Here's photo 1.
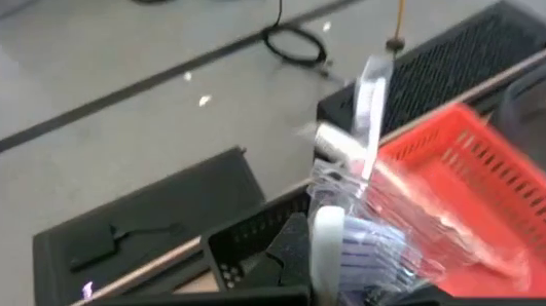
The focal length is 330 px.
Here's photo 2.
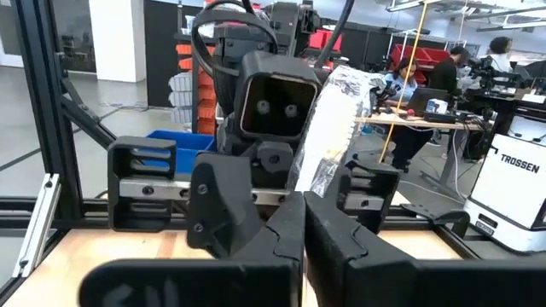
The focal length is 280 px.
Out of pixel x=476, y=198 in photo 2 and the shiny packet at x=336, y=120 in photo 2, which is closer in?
shiny packet at x=336, y=120 in photo 2

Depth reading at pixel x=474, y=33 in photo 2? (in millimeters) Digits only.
4315

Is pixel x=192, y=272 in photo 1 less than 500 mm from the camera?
yes

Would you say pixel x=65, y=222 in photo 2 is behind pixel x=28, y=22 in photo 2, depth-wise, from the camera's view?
yes

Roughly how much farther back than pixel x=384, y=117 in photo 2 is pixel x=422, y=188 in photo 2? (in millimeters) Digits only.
626

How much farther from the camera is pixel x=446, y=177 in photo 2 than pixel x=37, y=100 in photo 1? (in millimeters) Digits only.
1189

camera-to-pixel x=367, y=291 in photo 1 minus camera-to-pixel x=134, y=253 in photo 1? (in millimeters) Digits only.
-568

